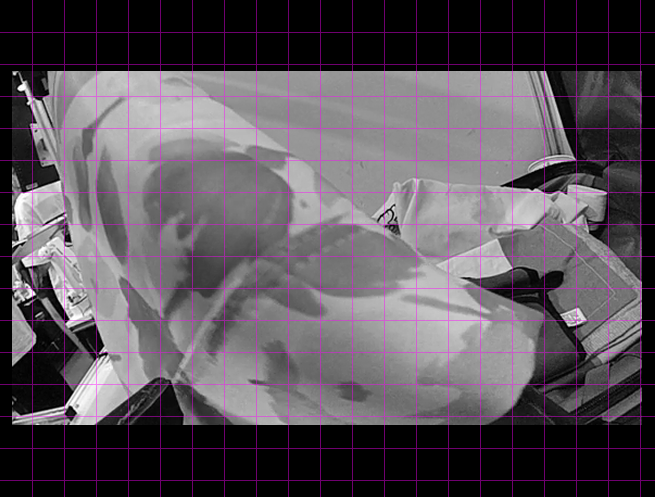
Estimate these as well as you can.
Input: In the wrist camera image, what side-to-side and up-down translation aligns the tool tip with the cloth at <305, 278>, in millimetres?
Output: Left by 6 millimeters; up by 46 millimeters
